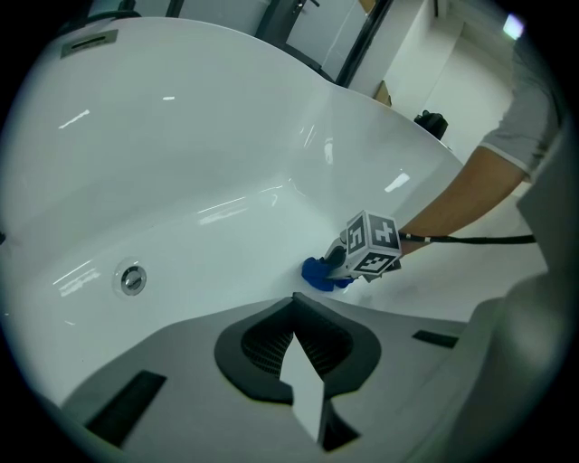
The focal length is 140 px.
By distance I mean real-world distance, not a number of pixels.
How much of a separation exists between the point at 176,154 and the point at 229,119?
0.424 feet

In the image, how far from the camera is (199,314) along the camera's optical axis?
0.20 m

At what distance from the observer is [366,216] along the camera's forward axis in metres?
0.18

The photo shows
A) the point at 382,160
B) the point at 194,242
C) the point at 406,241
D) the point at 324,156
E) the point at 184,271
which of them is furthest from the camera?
the point at 324,156

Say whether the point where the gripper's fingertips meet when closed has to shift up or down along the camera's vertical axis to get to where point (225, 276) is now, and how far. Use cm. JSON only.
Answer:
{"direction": "down", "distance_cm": 4.8}

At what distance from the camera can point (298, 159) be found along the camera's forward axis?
17.46 inches

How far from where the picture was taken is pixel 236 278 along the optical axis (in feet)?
0.88

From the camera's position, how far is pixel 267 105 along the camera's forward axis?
263mm

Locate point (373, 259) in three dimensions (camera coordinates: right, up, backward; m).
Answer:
(0.122, -0.045, -0.179)

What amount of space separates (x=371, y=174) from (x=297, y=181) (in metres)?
0.24

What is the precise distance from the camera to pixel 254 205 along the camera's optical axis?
38.8 cm

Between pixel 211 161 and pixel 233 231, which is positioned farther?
pixel 233 231

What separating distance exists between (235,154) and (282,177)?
194 mm

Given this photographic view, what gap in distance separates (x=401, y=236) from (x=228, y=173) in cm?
39.2

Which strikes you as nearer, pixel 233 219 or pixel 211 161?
pixel 211 161

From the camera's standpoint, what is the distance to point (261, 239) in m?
0.34

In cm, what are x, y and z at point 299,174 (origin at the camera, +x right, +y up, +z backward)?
(3.7, 18.8, -45.9)

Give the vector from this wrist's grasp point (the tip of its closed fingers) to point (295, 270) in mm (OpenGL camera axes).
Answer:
(7, -52, -217)

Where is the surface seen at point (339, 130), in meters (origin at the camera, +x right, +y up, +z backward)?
(0.159, 0.309, -0.363)

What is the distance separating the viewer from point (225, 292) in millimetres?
245

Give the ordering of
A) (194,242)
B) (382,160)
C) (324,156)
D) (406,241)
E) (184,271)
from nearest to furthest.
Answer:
1. (406,241)
2. (184,271)
3. (194,242)
4. (382,160)
5. (324,156)

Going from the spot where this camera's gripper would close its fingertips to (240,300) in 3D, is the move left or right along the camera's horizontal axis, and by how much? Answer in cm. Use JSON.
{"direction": "left", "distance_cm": 10.7}

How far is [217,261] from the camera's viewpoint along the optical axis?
272mm

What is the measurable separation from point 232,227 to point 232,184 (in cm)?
11.8

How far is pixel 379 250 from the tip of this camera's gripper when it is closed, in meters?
0.13

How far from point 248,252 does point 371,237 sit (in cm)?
25.5

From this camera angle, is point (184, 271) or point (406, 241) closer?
point (406, 241)
